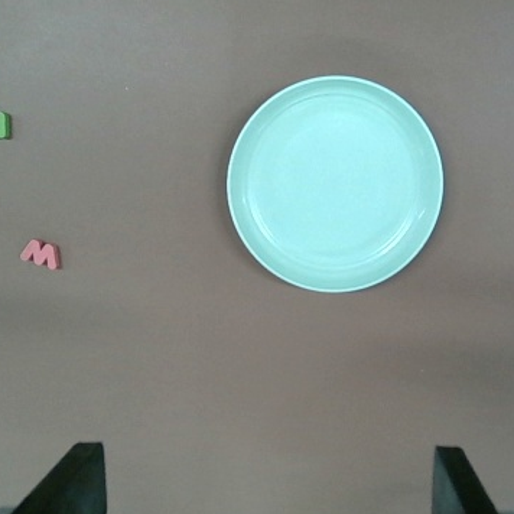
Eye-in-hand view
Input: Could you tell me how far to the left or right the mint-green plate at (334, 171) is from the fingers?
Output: Right 1.4 in.
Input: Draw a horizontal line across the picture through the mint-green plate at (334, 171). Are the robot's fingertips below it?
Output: Yes.
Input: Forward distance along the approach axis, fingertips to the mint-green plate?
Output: About 15.0 in.
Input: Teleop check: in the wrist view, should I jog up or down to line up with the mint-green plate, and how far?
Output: Up 3.8 in.
